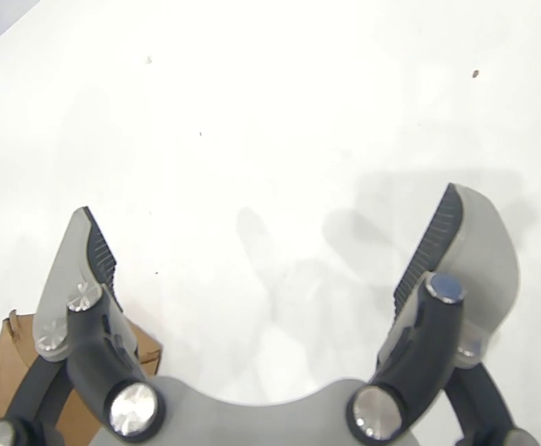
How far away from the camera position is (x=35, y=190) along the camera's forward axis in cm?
38.4

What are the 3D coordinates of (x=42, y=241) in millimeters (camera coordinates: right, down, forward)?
(-256, 23, 361)

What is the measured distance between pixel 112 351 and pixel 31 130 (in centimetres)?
46.8

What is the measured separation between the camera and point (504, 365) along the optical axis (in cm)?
14.2

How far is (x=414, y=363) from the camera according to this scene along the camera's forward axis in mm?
72

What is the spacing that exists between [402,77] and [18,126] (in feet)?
1.683

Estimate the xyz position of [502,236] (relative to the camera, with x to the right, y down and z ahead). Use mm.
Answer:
(59, 3, 86)

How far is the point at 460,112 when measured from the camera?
153 mm

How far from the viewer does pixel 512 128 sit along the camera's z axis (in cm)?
14.3

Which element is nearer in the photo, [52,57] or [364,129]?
[364,129]

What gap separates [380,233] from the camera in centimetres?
16.9

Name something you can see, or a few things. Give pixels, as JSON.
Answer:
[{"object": "carton", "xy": [8, 369]}]

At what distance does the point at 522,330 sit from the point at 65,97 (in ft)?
1.486

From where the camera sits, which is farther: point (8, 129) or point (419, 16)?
point (8, 129)

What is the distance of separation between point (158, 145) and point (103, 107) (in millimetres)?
107

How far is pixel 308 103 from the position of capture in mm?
195

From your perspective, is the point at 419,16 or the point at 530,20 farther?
the point at 419,16

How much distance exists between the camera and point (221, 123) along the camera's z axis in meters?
0.230
